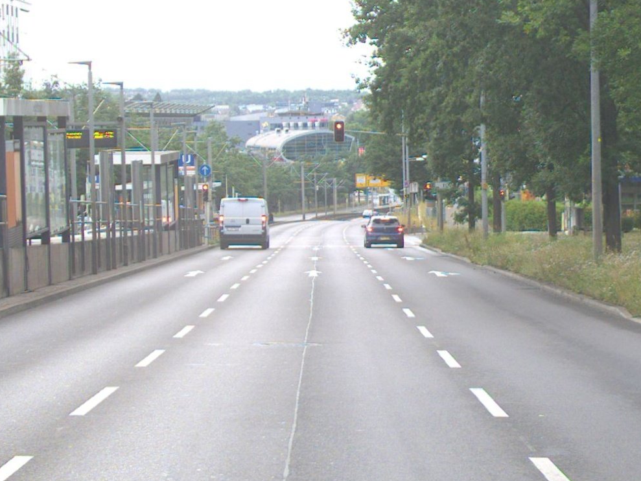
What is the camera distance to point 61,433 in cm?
1594

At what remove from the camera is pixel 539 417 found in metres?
17.5

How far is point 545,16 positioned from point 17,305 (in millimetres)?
14040

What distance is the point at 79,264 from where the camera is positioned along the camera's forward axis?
153ft

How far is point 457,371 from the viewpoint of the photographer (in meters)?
22.8

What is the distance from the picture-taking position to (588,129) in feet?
155

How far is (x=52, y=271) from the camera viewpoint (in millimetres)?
42308

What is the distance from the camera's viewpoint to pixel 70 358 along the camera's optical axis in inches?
964

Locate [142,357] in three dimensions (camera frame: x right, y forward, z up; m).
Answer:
(-1.96, 24.60, -1.29)

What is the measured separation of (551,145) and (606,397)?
3887 centimetres

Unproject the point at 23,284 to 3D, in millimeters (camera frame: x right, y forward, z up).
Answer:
(-5144, 38508, -752)

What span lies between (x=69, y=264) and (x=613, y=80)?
11.5 m

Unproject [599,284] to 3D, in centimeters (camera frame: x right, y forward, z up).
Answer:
(519, 4125, -80)

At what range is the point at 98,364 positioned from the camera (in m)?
23.4

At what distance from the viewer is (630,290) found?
121 feet
